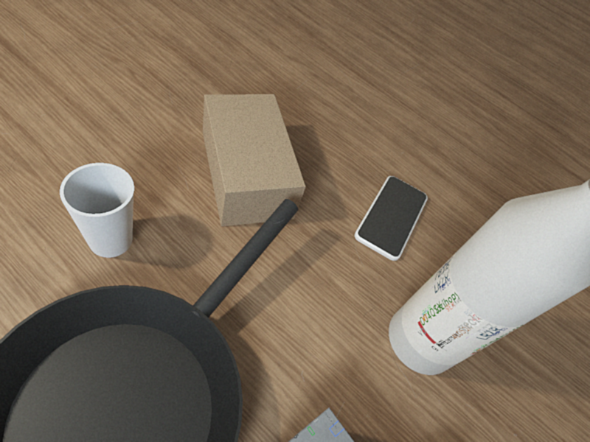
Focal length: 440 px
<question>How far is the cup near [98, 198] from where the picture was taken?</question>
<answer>501 mm</answer>
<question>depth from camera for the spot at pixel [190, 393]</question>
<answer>447 mm</answer>
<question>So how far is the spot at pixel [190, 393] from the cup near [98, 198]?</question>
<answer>241 mm</answer>
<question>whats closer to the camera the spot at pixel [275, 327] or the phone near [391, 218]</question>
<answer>the spot at pixel [275, 327]</answer>
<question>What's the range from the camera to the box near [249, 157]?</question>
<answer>552 mm</answer>
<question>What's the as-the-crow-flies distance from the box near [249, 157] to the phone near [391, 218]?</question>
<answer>226 mm</answer>
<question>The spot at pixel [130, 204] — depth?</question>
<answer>457 mm</answer>
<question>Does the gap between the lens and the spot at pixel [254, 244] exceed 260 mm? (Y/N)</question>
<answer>Y</answer>
